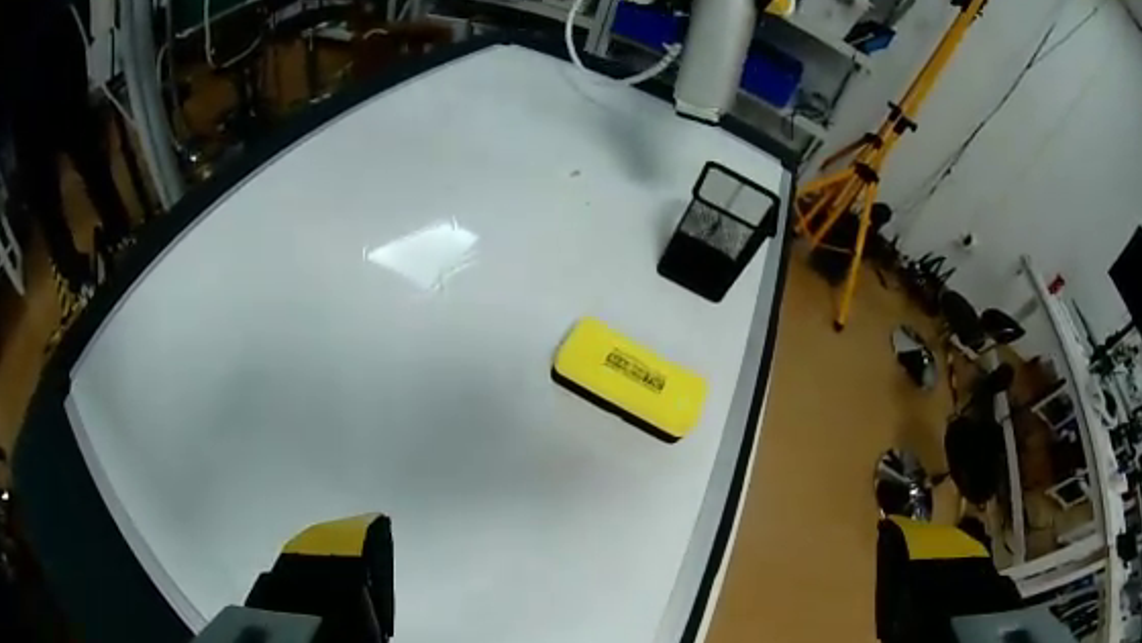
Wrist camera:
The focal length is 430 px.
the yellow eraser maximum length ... 11.0cm.
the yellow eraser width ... 5.4cm.
